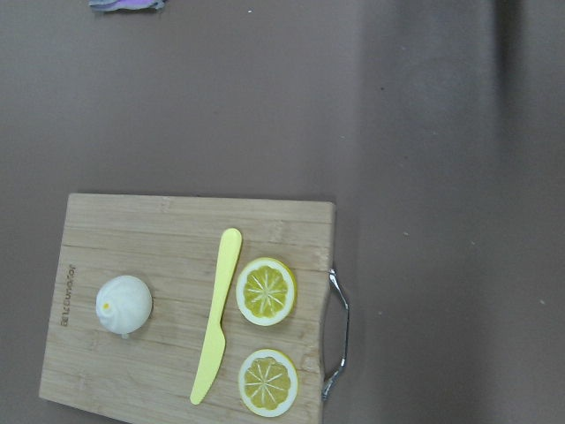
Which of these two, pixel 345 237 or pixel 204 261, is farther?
pixel 204 261

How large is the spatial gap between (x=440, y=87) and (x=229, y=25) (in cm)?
24.8

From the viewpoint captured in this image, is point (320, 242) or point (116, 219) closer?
point (320, 242)

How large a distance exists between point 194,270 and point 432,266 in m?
0.232

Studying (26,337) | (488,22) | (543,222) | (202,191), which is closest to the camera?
(543,222)

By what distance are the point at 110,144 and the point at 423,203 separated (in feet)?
1.229

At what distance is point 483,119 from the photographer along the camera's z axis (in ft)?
1.200

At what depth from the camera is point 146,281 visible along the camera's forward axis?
0.440 meters

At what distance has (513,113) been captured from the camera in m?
0.358

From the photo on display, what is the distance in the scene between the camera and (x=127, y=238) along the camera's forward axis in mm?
458

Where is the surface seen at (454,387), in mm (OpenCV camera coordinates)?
(143, 148, 341)

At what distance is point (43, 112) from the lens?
0.553 meters

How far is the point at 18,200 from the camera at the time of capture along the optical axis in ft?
1.787

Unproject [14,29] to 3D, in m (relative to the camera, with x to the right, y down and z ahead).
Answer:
(-0.398, -0.268, 0.599)

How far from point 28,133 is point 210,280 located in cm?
35.6

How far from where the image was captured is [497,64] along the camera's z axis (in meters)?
0.369

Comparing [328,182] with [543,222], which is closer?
[543,222]

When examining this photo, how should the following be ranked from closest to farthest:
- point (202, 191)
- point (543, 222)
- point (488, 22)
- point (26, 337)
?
point (543, 222)
point (488, 22)
point (202, 191)
point (26, 337)

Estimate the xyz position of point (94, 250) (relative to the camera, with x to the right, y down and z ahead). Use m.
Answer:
(-0.219, 0.046, 0.472)

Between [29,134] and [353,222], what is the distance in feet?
1.510

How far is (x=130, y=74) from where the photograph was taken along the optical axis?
1.681ft

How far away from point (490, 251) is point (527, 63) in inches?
6.71

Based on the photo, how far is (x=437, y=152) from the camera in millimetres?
375
